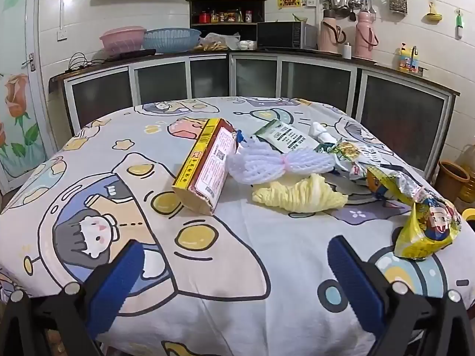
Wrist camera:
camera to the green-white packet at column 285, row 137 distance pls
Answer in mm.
395 mm
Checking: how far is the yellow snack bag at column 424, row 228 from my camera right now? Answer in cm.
19.5 cm
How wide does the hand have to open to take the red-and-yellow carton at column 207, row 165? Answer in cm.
5.2 cm
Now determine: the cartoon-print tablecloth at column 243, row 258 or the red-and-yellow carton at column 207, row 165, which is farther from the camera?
The red-and-yellow carton
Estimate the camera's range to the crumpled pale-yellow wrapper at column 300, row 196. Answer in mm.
269 mm
